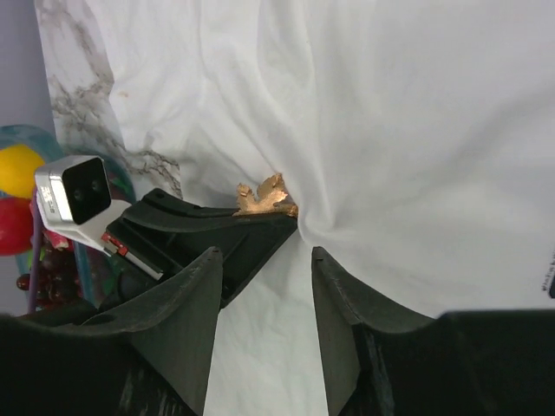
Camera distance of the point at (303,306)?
roughly 27.5 cm
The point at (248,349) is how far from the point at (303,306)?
roughly 10.3 cm
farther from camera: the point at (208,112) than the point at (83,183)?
yes
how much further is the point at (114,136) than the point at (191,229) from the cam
roughly 17.6 cm
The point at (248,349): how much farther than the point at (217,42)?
roughly 8.2 cm
